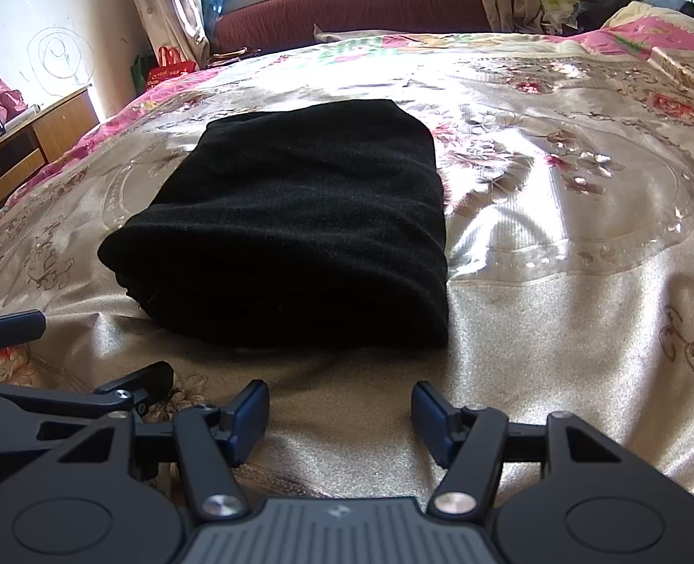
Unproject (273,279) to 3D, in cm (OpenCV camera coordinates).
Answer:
(-3.4, -0.1, 18.1)

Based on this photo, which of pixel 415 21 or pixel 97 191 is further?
pixel 415 21

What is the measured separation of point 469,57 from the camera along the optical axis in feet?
2.314

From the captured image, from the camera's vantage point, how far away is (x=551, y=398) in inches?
6.06

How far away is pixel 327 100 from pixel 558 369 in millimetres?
527

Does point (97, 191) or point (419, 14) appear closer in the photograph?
point (97, 191)

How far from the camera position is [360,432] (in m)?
0.159

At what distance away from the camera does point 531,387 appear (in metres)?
0.160

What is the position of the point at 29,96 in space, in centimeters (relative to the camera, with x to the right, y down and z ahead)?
(-158.4, -95.9, 133.9)

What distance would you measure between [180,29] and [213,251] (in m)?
2.407

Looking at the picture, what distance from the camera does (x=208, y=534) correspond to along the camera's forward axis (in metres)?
0.048

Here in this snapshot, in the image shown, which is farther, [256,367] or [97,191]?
[97,191]

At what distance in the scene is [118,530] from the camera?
0.044m

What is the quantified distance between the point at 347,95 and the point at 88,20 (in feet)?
7.370

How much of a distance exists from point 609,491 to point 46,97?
7.756ft

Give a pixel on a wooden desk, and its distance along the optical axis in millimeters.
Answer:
(41, 136), 1074 millimeters

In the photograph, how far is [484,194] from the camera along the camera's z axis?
29.2cm

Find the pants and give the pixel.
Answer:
[301, 226]

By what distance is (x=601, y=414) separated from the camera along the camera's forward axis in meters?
0.140
